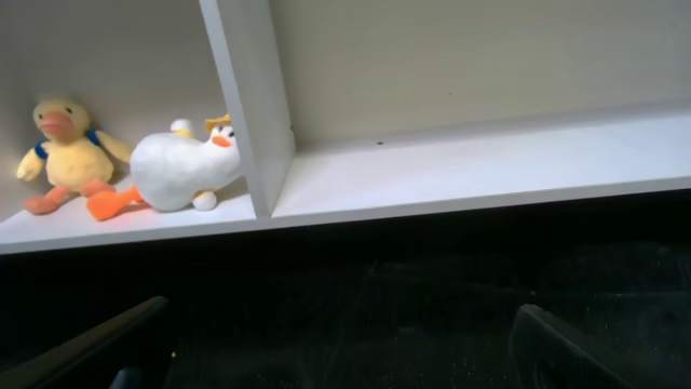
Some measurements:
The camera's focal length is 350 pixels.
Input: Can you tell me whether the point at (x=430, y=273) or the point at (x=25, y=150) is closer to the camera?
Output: the point at (x=430, y=273)
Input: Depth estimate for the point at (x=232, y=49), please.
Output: 27.8 cm
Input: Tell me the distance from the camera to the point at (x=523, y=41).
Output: 41.3 cm
